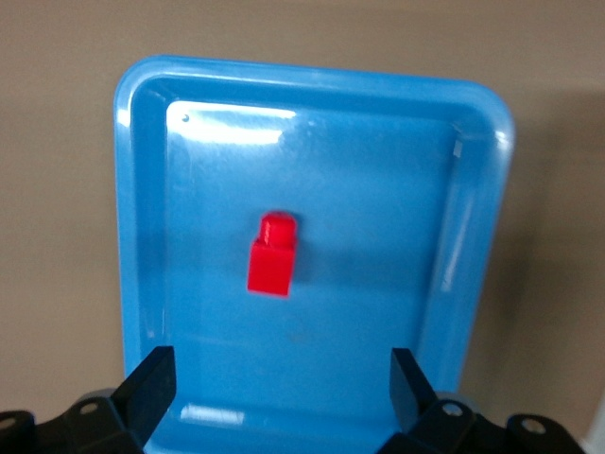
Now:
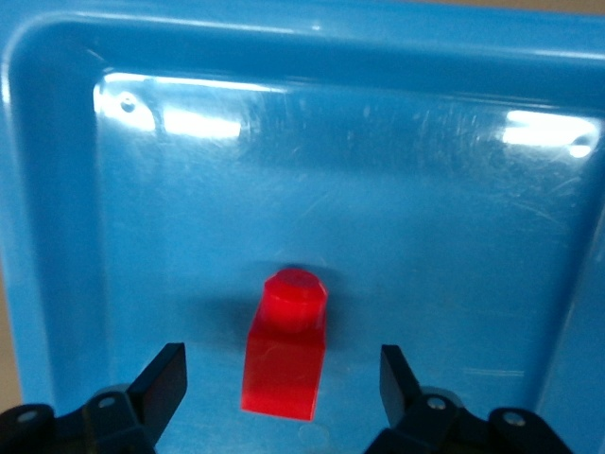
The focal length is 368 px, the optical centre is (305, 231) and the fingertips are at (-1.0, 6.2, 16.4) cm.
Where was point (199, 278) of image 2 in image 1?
[223, 219]
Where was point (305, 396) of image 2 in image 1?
[284, 279]
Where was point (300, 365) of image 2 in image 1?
[280, 261]
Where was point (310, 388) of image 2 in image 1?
[286, 275]
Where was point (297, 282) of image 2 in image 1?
[280, 217]
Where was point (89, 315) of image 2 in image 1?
[158, 244]
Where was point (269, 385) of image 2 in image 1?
[264, 273]
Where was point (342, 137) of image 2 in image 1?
[305, 136]
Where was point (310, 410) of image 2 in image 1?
[287, 288]
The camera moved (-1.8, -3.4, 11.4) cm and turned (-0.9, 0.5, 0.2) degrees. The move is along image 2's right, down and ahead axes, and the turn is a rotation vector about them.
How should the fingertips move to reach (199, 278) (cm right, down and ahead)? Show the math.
Same point in image 1: (223, 219)
Lens distortion: small
Without the rotation = (223, 219) rotated by (0.9, -0.5, -0.2) degrees = (220, 213)
Shift in y = 213 − 278 = -65 px
Pixels from centre = 213 − 231 = -18 px
Depth = (focal length × move down − pixels from centre × move ahead) / shift = (368 × (-3.4) − (-18) × 11.4) / (-65) = (-1251.2 − (-205.2)) / (-65) = -1046 / (-65) = 16.1 cm
Right of the camera = (x − centre x) × depth / focal length = (199 − 305) × 16.1 / 368 = -4.6 cm
Down from the camera = (y − centre y) × depth / focal length = (278 − 231) × 16.1 / 368 = 2.1 cm
From the fingertips = (right, down, depth) − fingertips = (-4.6, 2.1, 16.1) − (-1.0, 6.2, 16.4) = (-3.6, -4.1, -0.3) cm
Between the fingers? no
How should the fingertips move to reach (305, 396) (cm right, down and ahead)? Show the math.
Same point in image 1: (284, 279)
Lens distortion: small
Without the rotation = (284, 279) rotated by (0.9, -0.5, -0.2) degrees = (281, 273)
Shift in y = 273 − 396 = -123 px
Pixels from centre = 273 − 231 = 42 px
Depth = (focal length × move down − pixels from centre × move ahead) / shift = (368 × (-3.4) − 42 × 11.4) / (-123) = (-1251.2 − 478.8) / (-123) = -1730 / (-123) = 14.1 cm
Right of the camera = (x − centre x) × depth / focal length = (305 − 305) × 14.1 / 368 = 0.0 cm
Down from the camera = (y − centre y) × depth / focal length = (396 − 231) × 14.1 / 368 = 6.3 cm
From the fingertips = (right, down, depth) − fingertips = (0.0, 6.3, 14.1) − (-1.0, 6.2, 16.4) = (1.0, 0.1, -2.3) cm
Between the fingers? yes
